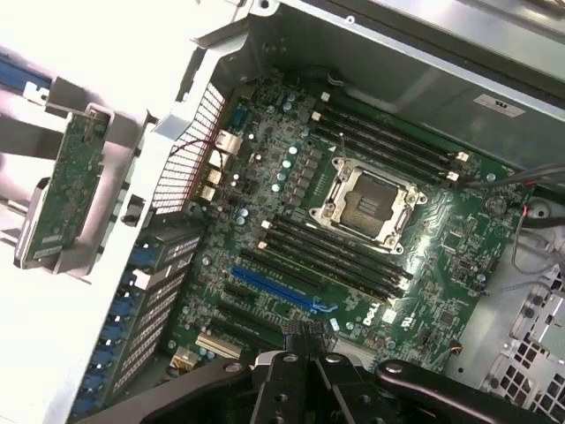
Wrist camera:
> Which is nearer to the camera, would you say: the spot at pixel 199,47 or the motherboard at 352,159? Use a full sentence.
Between the motherboard at 352,159 and the spot at pixel 199,47, the nearer to the camera turns out to be the spot at pixel 199,47.
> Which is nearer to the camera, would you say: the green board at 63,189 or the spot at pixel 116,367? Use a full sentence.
Between the spot at pixel 116,367 and the green board at 63,189, the nearer to the camera turns out to be the spot at pixel 116,367.
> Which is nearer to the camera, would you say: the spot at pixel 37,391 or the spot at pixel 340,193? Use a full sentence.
Between the spot at pixel 340,193 and the spot at pixel 37,391, the nearer to the camera turns out to be the spot at pixel 340,193.
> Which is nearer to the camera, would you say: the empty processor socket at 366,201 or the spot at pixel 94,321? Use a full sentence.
Between the spot at pixel 94,321 and the empty processor socket at 366,201, the nearer to the camera turns out to be the spot at pixel 94,321.
